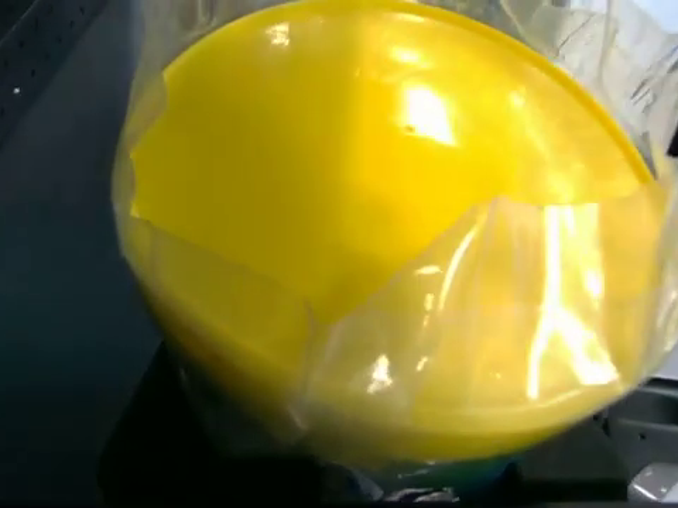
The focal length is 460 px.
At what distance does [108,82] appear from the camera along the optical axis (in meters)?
0.385

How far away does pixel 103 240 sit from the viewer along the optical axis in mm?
285

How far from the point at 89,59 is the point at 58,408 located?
32.2cm

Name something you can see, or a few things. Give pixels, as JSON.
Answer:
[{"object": "yellow lid", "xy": [383, 210]}]

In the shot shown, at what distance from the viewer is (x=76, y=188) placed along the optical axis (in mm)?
309

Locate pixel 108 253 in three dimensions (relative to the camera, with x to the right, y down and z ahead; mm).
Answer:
(-146, 0, 280)

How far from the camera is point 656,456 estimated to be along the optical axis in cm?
39.8

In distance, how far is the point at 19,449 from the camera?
0.689 ft

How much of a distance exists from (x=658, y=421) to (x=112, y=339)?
434 mm

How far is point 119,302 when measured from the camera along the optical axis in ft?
0.854

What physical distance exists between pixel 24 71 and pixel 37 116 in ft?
0.115

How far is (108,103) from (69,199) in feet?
0.355

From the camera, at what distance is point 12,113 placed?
0.332 m

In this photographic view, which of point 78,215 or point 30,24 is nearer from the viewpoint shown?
point 78,215

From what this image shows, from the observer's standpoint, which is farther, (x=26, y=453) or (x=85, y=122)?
(x=85, y=122)

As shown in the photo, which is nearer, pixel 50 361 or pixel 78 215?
pixel 50 361

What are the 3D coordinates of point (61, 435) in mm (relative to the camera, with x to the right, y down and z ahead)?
(-137, 90, 216)

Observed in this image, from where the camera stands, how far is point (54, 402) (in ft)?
0.734
